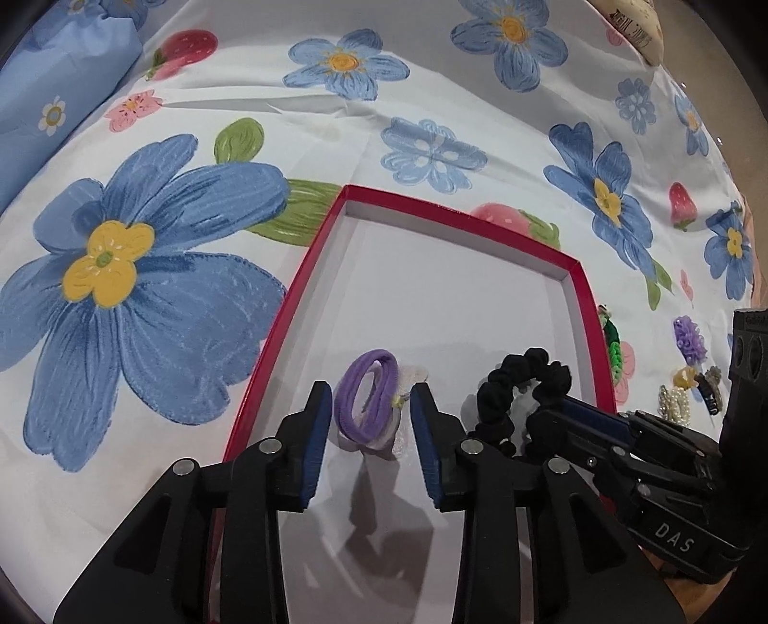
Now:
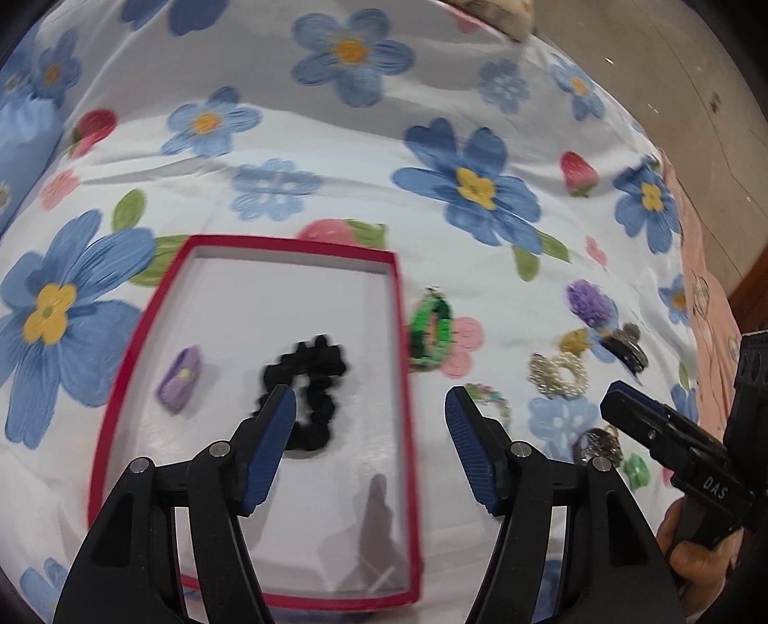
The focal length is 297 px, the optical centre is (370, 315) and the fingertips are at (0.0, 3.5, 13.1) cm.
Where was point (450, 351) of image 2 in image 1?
[619, 376]
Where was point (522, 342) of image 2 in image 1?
[655, 372]
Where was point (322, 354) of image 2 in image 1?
[557, 374]
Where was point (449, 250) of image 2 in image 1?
[603, 265]
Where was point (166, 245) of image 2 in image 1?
[302, 190]
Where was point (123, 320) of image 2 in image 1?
[242, 287]
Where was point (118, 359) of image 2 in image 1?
[235, 348]
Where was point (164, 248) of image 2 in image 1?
[300, 195]
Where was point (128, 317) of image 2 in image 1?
[252, 283]
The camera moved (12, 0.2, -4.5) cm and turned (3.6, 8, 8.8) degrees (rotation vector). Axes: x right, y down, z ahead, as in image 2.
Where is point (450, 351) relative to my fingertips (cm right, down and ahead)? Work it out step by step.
In image 1: (619, 376)
Lens distortion: too large to triangulate
Depth ≈ 26.0 cm
Right of the camera ≈ 7.2 cm
Down from the camera ≈ 3.2 cm
From the fingertips = (right, down, depth) − fingertips = (7.2, 3.2, 26.0) − (0.0, 3.5, 13.1) = (7.2, -0.3, 12.9) cm
Between the fingers? no
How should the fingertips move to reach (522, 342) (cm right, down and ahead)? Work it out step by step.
In image 1: (655, 372)
Lens distortion: too large to triangulate
Depth ≈ 28.3 cm
Right of the camera ≈ 15.9 cm
Down from the camera ≈ 2.7 cm
From the fingertips = (right, down, depth) − fingertips = (15.9, 2.7, 28.3) − (0.0, 3.5, 13.1) = (15.9, -0.8, 15.2) cm
Between the fingers? no
